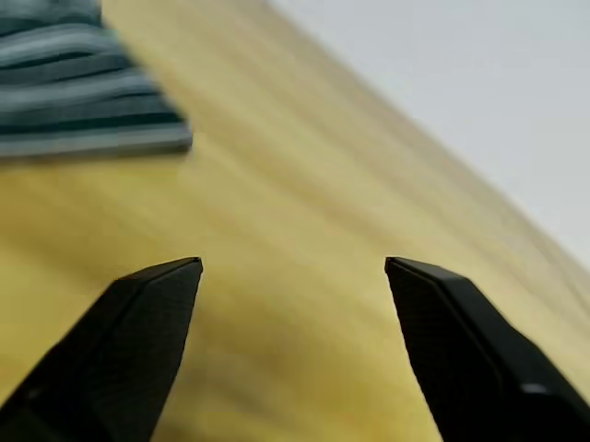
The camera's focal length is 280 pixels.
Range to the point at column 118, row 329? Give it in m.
Its depth is about 0.058 m.
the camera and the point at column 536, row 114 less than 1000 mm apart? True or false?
True.
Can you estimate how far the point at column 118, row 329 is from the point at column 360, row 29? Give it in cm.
~68.1 cm
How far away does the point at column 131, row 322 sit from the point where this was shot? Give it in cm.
The depth is 6.1 cm.
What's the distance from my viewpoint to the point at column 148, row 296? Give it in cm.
Somewhere near 6.8 cm.
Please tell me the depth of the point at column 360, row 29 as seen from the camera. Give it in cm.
About 55.4 cm from the camera.
